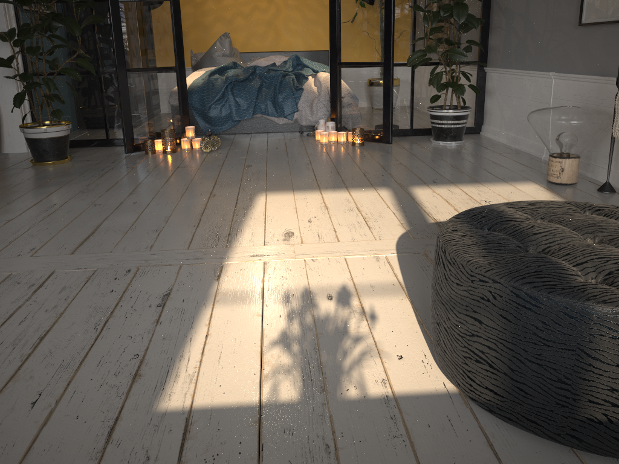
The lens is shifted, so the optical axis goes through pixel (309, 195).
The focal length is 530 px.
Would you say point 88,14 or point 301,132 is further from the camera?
point 301,132

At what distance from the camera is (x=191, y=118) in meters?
5.20

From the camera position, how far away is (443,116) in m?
4.32

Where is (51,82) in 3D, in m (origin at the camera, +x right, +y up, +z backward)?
(-1.86, 0.81, -3.85)

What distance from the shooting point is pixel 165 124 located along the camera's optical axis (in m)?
4.54

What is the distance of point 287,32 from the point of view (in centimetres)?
712

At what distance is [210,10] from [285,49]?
1087 millimetres

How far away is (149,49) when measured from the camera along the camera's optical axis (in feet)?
14.1

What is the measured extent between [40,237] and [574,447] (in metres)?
2.22

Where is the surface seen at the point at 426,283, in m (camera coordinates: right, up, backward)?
(0.40, -0.30, -1.84)

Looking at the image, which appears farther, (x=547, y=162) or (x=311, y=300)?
(x=547, y=162)

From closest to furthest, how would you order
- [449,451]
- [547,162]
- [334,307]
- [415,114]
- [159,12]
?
1. [449,451]
2. [334,307]
3. [547,162]
4. [159,12]
5. [415,114]

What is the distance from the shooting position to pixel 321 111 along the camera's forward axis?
5.10 meters

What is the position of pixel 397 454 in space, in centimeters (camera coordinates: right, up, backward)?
(18, -52, -107)

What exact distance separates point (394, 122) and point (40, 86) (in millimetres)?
2901

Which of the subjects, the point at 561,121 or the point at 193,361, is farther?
the point at 561,121

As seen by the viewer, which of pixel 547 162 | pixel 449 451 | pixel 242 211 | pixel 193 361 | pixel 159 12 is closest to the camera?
pixel 449 451

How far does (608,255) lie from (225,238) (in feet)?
5.08

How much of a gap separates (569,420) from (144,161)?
353 cm

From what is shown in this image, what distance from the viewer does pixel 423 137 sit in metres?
4.81

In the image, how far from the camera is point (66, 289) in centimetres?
186

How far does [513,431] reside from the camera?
1124 millimetres

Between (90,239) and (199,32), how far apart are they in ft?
17.2
